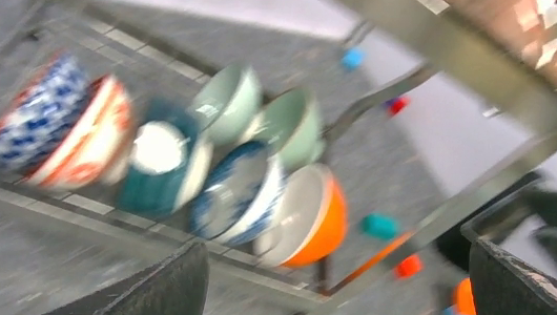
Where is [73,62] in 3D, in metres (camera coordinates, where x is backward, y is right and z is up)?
(-0.397, -0.162, 0.075)

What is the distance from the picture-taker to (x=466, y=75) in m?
0.257

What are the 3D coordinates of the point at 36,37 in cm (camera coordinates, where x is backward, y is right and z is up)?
(-58.6, -27.9, 13.9)

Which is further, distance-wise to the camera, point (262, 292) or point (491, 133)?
point (491, 133)

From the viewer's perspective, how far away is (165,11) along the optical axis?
0.746 meters

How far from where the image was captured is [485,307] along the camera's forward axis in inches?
4.75

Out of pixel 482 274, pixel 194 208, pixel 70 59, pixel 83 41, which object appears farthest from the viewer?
pixel 83 41

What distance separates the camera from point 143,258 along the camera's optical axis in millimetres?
430

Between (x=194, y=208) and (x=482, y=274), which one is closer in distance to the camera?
(x=482, y=274)

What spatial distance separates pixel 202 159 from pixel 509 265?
0.333 meters

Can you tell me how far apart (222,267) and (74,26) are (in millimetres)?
358

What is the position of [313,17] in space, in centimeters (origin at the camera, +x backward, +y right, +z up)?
(-95.1, 7.6, 28.5)

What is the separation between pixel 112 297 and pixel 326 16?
935mm

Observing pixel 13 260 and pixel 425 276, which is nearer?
pixel 13 260

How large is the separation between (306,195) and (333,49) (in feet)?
1.891

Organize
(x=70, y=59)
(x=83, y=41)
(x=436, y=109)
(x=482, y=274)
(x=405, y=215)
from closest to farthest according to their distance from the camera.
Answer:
(x=482, y=274)
(x=70, y=59)
(x=83, y=41)
(x=405, y=215)
(x=436, y=109)

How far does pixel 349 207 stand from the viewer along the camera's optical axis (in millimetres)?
680

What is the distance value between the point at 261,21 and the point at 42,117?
1.897 feet

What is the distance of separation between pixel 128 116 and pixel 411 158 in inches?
23.93

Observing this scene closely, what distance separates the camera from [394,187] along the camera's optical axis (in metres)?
0.774

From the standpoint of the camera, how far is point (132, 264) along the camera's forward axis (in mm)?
462

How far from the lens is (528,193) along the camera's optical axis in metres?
0.420

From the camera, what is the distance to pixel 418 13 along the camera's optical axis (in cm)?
23.9
